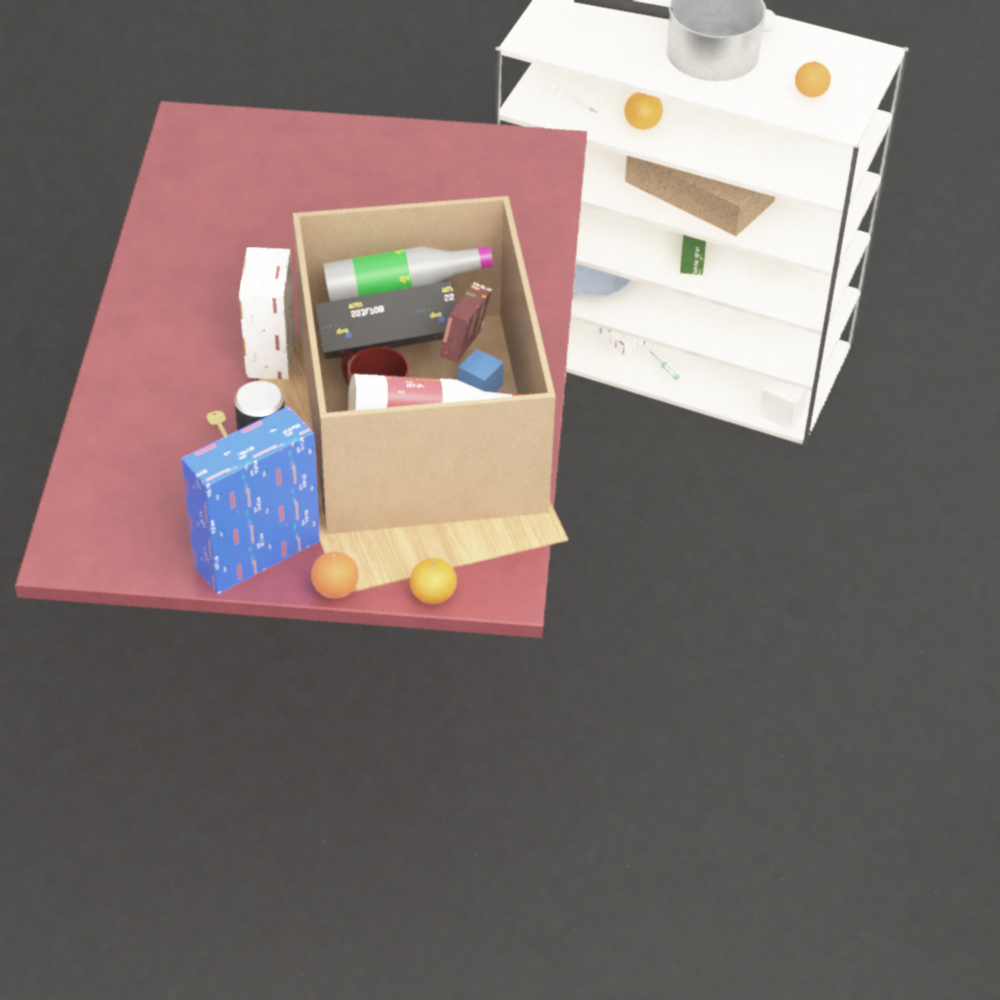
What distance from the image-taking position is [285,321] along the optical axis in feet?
10.312

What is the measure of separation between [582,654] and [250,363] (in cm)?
107.7

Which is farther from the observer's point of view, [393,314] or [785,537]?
[785,537]

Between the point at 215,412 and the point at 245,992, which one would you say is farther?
the point at 245,992

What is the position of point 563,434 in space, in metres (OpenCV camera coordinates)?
(0.123, -0.127, 4.399)

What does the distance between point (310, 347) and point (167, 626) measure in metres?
1.220

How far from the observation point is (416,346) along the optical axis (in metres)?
3.264

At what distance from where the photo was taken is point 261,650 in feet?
13.187

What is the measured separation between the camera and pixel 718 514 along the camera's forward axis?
13.992 feet

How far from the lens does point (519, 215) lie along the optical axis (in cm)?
347.4

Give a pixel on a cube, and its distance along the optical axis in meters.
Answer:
[482,372], 3.165 meters

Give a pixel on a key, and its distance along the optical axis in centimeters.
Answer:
(217, 420), 315.7 centimeters

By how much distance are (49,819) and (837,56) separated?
1.902 meters

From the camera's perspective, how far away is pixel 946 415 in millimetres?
4456

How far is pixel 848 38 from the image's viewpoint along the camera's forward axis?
4.064 m

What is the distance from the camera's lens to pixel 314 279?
3208 mm

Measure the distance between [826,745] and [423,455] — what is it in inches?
49.91

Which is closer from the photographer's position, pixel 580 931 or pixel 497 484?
pixel 497 484

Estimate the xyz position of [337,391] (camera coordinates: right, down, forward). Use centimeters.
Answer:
(-22.9, -15.3, 319.8)
